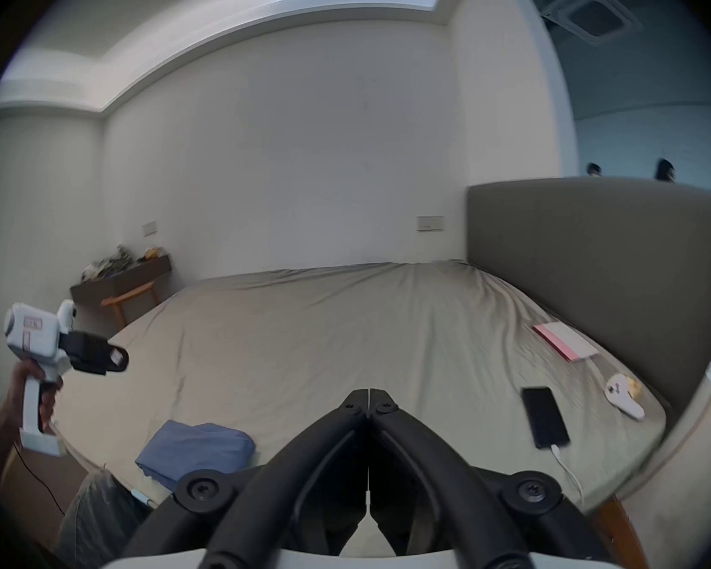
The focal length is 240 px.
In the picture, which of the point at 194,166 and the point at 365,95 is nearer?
the point at 365,95

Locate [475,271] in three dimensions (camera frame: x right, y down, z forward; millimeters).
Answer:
(685, -80, 1259)

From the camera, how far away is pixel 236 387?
52.3 centimetres

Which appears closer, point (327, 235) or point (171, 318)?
point (171, 318)

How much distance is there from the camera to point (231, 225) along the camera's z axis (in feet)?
4.93

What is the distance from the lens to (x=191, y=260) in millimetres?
1581

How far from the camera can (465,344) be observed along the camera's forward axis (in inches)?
24.70

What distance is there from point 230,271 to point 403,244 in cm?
124.0

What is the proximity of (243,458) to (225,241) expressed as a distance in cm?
154.5

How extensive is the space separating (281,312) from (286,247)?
2.366 ft

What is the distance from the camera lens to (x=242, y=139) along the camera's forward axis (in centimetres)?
131.8

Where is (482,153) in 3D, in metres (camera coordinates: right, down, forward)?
(0.736, -0.782, 1.153)

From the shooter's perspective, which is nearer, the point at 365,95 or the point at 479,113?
the point at 479,113

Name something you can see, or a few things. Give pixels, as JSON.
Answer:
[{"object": "shirt", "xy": [196, 448]}]

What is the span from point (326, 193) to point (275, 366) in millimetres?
1148

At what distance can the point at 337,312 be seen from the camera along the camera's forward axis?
913mm

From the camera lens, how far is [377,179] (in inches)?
55.24

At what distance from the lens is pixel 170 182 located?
1391mm
